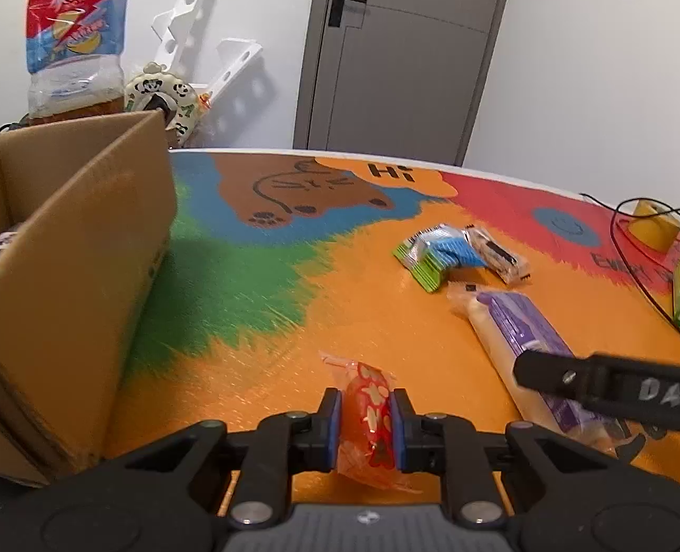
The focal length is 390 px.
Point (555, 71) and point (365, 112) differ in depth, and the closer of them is point (555, 71).
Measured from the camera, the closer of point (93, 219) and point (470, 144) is point (93, 219).
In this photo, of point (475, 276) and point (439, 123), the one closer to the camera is point (475, 276).
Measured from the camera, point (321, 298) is 0.245 meters away.
